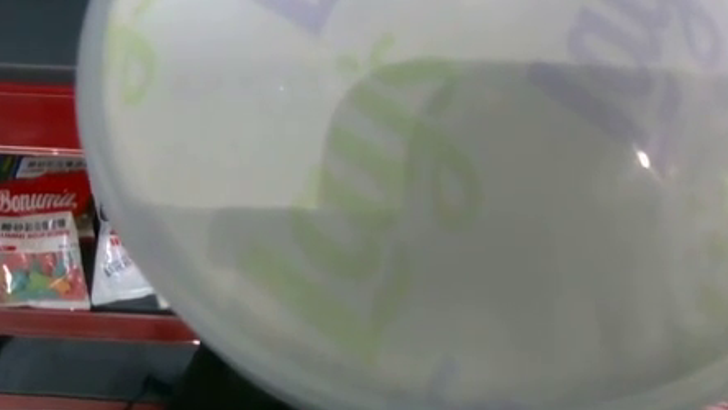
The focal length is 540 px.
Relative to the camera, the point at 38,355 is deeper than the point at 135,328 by 35.0 centimeters.
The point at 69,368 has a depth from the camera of 99.5 centimeters.
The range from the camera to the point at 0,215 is 65.4 centimeters.
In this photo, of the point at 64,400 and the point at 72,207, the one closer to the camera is the point at 72,207.
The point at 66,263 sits 64.5 centimeters from the camera.
